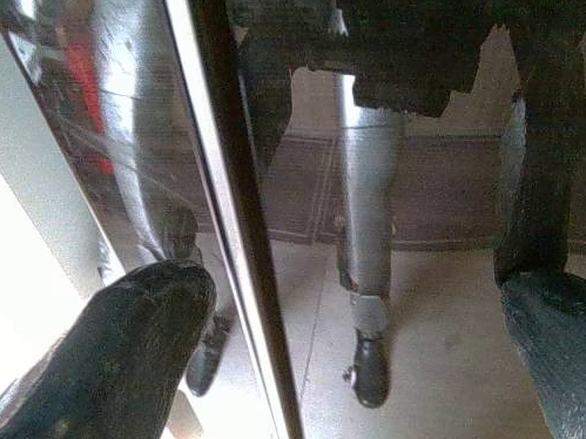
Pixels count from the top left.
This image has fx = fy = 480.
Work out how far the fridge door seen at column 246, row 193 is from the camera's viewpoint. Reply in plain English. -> The camera is 97 millimeters from the fridge door seen at column 246, row 193.
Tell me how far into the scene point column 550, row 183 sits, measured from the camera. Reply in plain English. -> Roughly 82 millimeters.
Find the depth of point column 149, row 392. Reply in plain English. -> It's 72 millimeters away.
